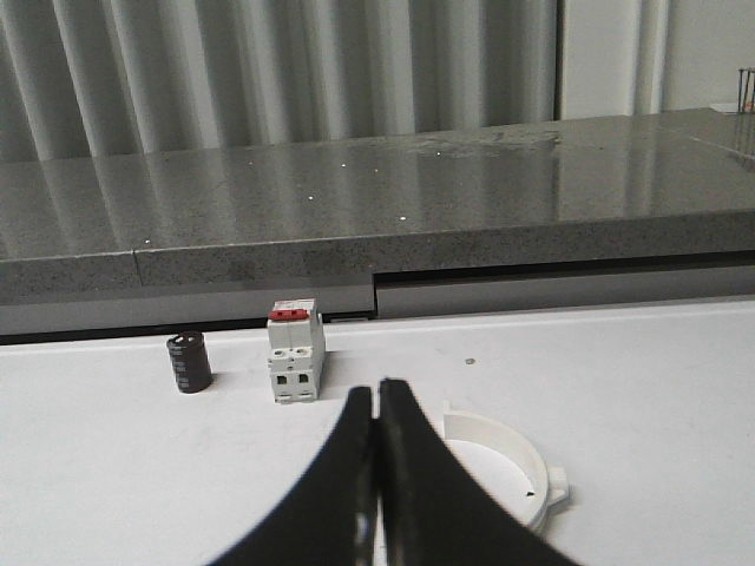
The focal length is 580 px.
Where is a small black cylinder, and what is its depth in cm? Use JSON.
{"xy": [186, 350], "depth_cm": 49.4}
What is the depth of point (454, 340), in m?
0.554
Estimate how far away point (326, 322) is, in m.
0.618
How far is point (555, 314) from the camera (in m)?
0.585
